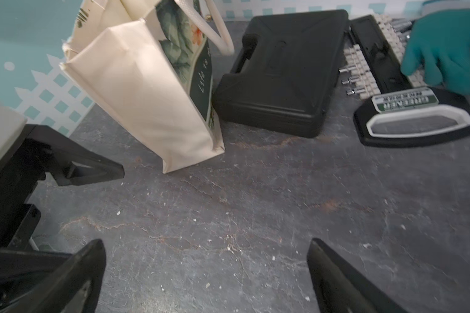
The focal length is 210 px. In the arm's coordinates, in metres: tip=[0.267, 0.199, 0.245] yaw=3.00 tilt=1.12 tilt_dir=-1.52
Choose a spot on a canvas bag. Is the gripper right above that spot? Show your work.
Canvas bag: pixel (136, 48)
Where the gripper would land: (272, 283)
Error right in the picture ≈ -0.092 m
Error up in the picture ≈ 0.206 m
Picture right, in the arm's axes = (cos(yaw), sin(yaw)) = (cos(3.00), sin(3.00)) = (-0.990, 0.141)
Picture up, in the arm's axes = (-sin(yaw), cos(yaw)) = (-0.141, -0.990)
Move = error right × picture right + error up × picture up = -0.092 × (-0.990, 0.141) + 0.206 × (-0.141, -0.990) = (0.062, -0.217) m
Goal = tip + move = (0.267, 0.199) + (0.062, -0.217) = (0.329, -0.018) m
Length of the move = √(0.062² + (-0.217)²) = 0.226 m
Lined up (within 0.02 m)? 0.226 ≥ 0.02, so no
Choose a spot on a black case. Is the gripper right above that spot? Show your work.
Black case: pixel (272, 95)
Where the gripper would land: (272, 283)
Error right in the picture ≈ 0.049 m
Error up in the picture ≈ 0.237 m
Picture right, in the arm's axes = (cos(yaw), sin(yaw)) = (cos(3.00), sin(3.00)) = (-0.990, 0.141)
Picture up, in the arm's axes = (-sin(yaw), cos(yaw)) = (-0.141, -0.990)
Move = error right × picture right + error up × picture up = 0.049 × (-0.990, 0.141) + 0.237 × (-0.141, -0.990) = (-0.082, -0.228) m
Goal = tip + move = (0.267, 0.199) + (-0.082, -0.228) = (0.185, -0.029) m
Length of the move = √((-0.082)² + (-0.228)²) = 0.242 m
Lined up (within 0.02 m)? 0.242 ≥ 0.02, so no
